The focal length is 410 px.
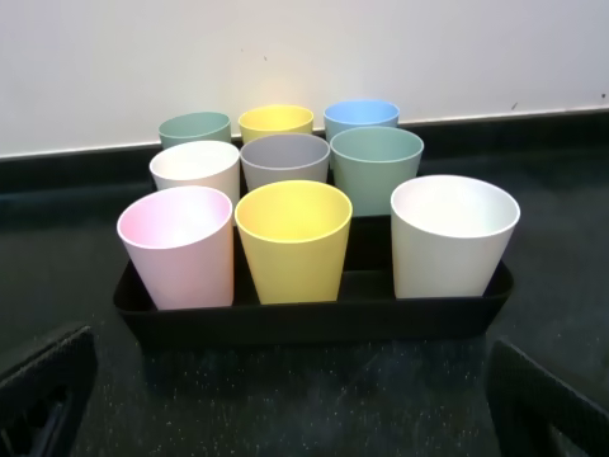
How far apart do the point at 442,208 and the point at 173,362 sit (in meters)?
0.211

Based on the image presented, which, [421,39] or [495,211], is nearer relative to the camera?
[495,211]

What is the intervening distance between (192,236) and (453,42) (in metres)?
0.349

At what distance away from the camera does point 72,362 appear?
82mm

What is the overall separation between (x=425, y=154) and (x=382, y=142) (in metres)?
0.147

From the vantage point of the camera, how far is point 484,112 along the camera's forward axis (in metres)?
0.494

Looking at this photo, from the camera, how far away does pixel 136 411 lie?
9.55 inches

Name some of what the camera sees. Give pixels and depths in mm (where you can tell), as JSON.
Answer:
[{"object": "white cup", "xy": [453, 236]}, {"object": "black tray", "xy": [305, 321], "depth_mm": 272}, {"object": "yellow cup", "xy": [293, 238]}, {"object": "pink cup", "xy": [176, 243]}]

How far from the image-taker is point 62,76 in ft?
1.426

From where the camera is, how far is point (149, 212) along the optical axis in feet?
0.911

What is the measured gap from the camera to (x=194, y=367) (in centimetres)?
27.0

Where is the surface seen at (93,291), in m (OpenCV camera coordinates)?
(-0.181, 0.054, 0.337)

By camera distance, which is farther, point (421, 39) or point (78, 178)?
point (78, 178)

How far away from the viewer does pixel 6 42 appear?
1.351 feet

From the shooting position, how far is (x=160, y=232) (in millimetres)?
283

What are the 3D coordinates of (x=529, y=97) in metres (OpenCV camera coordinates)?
(0.256, -0.150, 0.492)

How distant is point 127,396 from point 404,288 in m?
0.193

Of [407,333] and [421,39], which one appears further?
[421,39]
